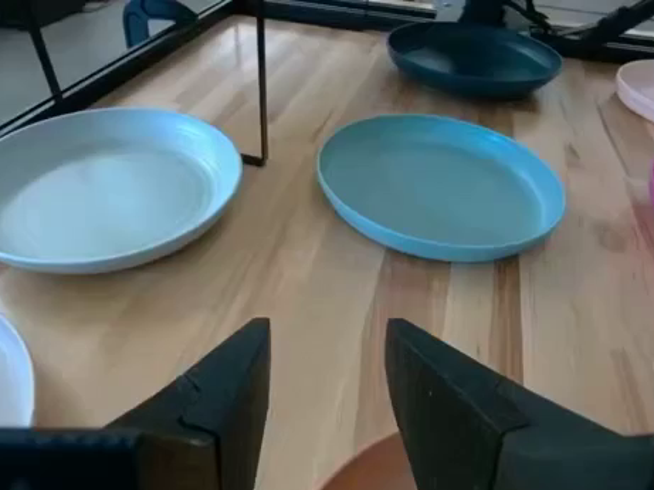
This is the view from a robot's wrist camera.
> How deep is the white plate at (105,185) relative to the fingertips, in the gripper's pointing direction in millimeters?
About 257 mm
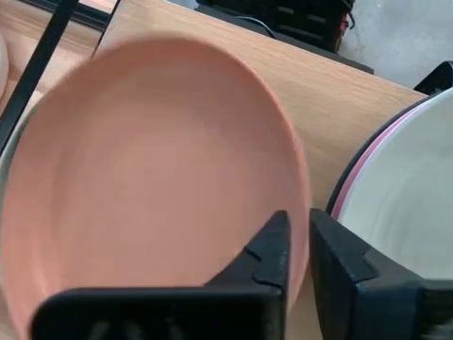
> How deep is the round peach plate at (158,164) relative to the fingertips, in the gripper's pointing direction in millimeters?
About 65 mm
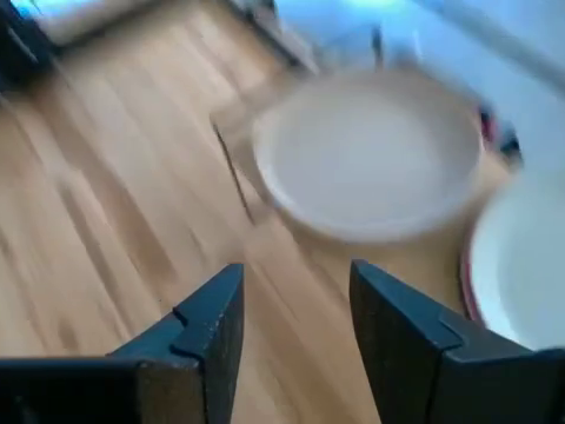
> How deep is the white plate at (366,140) relative to the fingertips, in the gripper's pointing direction in millimeters?
About 244 mm
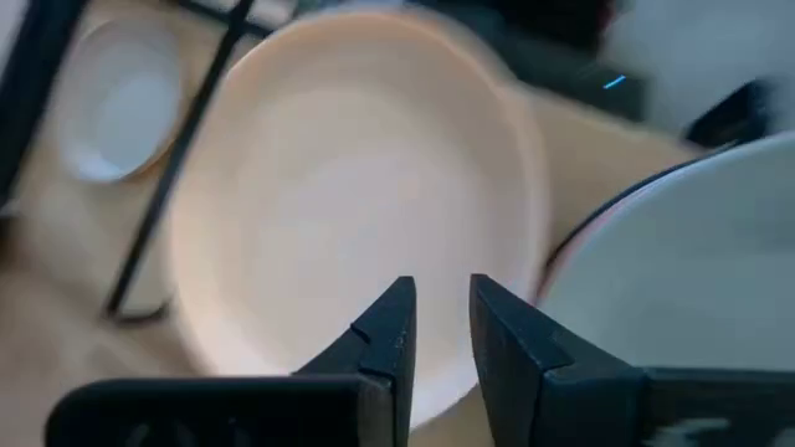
> How deep is the white plate at (363,181) relative to the fingertips, in the gripper's pointing direction in millimeters?
About 105 mm
